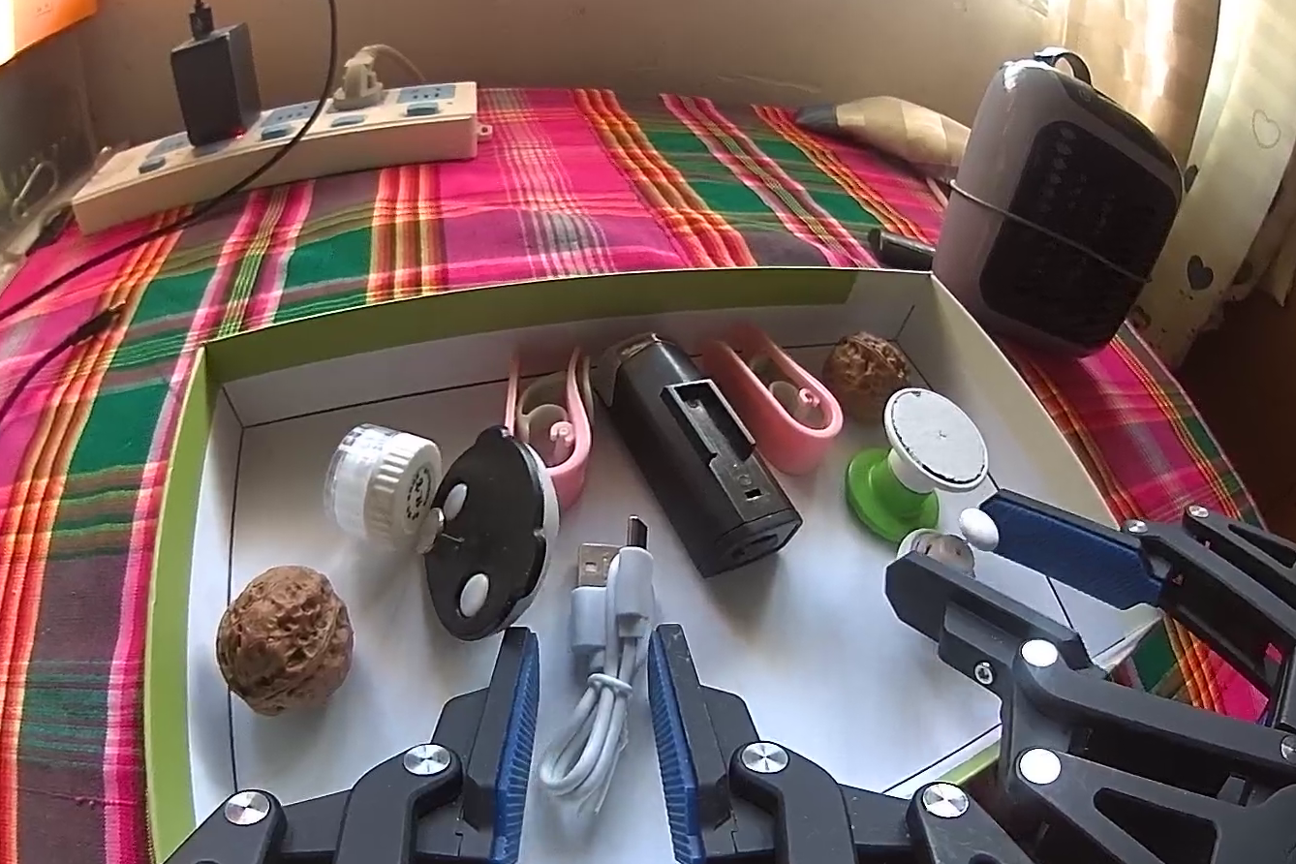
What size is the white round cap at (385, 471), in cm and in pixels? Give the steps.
True span ≈ 2.5 cm
Endpoints: (363, 538), (398, 432)
Span in pixels = √((398 − 363)² + (538 − 432)²) = 112 px
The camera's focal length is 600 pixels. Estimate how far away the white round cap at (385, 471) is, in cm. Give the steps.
Depth = focal length × true span / span in pixels = 600 × 2.5 / 112 = 13.4 cm
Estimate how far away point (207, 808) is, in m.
0.087
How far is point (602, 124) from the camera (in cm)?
32.3
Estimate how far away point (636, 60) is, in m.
0.404
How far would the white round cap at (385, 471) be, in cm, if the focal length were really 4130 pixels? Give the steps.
Depth = focal length × true span / span in pixels = 4130 × 2.5 / 112 = 92.2 cm
